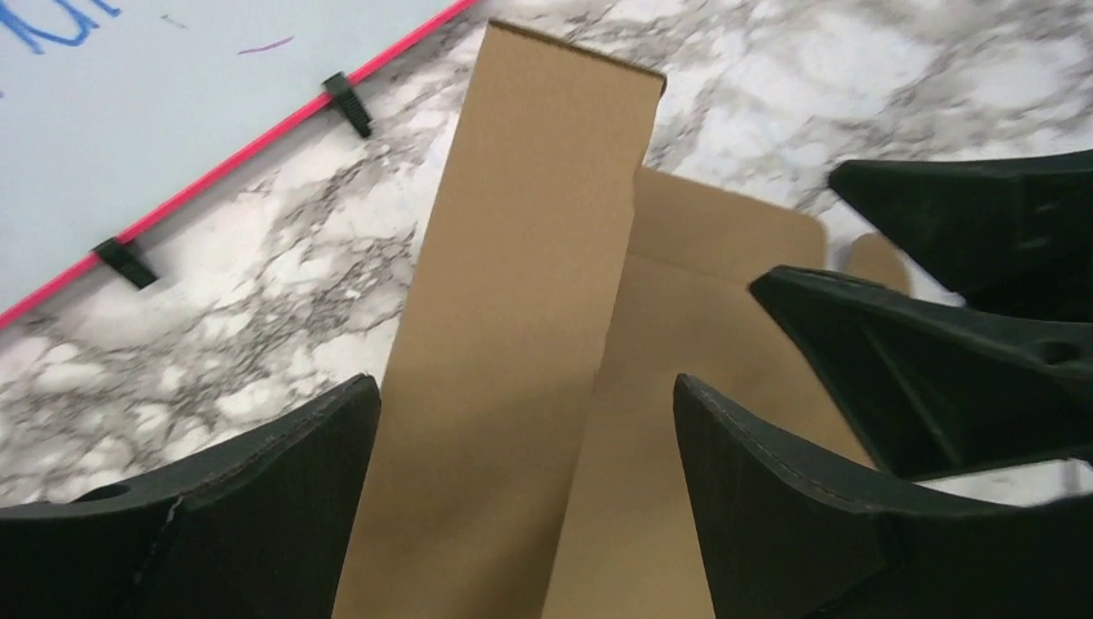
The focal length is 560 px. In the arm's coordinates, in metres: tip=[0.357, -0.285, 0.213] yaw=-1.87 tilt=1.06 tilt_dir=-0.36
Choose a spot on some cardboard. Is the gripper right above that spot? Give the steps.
Cardboard: at (567, 306)
Spot straight below the gripper: (521, 389)
Error right in the image ≈ 0.014 m
Error up in the image ≈ 0.024 m
Image right, in the arm's axes = (cos(yaw), sin(yaw)) = (cos(-1.87), sin(-1.87)) = (-0.295, -0.956)
Image up, in the arm's axes = (-sin(yaw), cos(yaw)) = (0.956, -0.295)
Move = error right * image right + error up * image up = 0.014 * (-0.295, -0.956) + 0.024 * (0.956, -0.295) = (0.019, -0.020) m
Goal = tip + move = (0.357, -0.285) + (0.019, -0.020) = (0.376, -0.305) m
Length of the move = sqrt(0.019^2 + (-0.020)^2) = 0.028 m
Lined up (within 0.02 m)? 0.028 >= 0.02, so no
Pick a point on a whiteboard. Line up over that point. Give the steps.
Whiteboard: at (150, 83)
Spot straight below the gripper: (521, 389)
Error right in the image ≈ -0.180 m
Error up in the image ≈ 0.157 m
Image right, in the arm's axes = (cos(yaw), sin(yaw)) = (cos(-1.87), sin(-1.87)) = (-0.295, -0.956)
Image up, in the arm's axes = (-sin(yaw), cos(yaw)) = (0.956, -0.295)
Move = error right * image right + error up * image up = -0.180 * (-0.295, -0.956) + 0.157 * (0.956, -0.295) = (0.203, 0.126) m
Goal = tip + move = (0.357, -0.285) + (0.203, 0.126) = (0.560, -0.159) m
Length of the move = sqrt(0.203^2 + 0.126^2) = 0.239 m
Lined up before the move (within 0.02 m)? 0.239 >= 0.02, so no
